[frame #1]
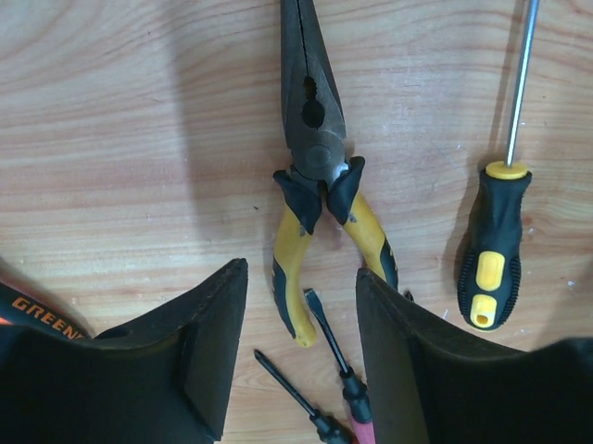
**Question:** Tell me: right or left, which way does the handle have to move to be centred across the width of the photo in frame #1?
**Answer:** left

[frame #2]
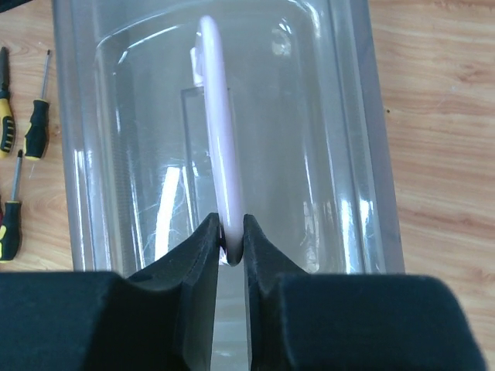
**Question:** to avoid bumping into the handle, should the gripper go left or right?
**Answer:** right

